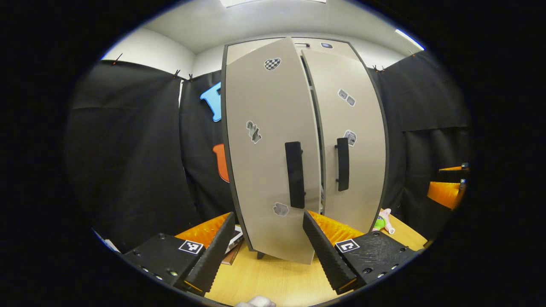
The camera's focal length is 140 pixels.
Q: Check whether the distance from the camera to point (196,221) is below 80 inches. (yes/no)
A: Yes.
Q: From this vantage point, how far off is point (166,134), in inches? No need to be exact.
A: 28 inches.
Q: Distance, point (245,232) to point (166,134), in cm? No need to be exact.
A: 83 centimetres.
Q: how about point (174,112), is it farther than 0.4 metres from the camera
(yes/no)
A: Yes.
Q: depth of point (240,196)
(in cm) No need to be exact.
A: 38 centimetres.
